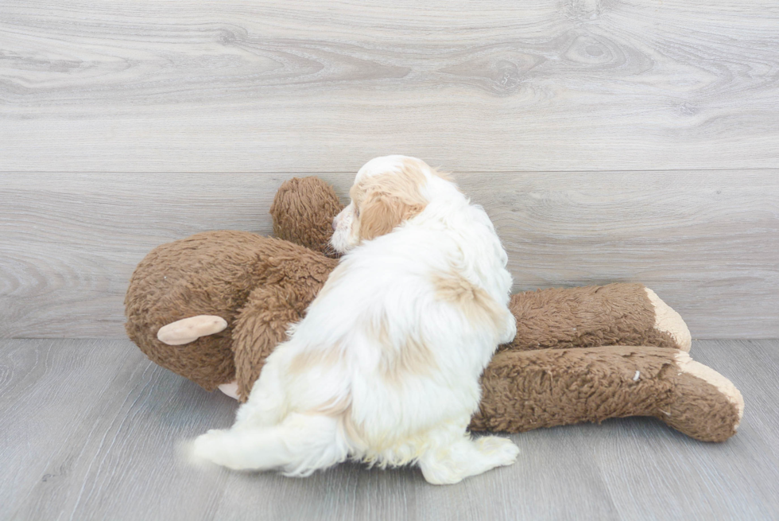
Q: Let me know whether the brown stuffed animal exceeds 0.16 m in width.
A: Yes.
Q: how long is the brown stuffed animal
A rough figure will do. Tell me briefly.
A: The length of the brown stuffed animal is about 0.57 m.
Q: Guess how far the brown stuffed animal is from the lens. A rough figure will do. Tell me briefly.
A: In this image, the depth of the brown stuffed animal is roughly 0.66 m.
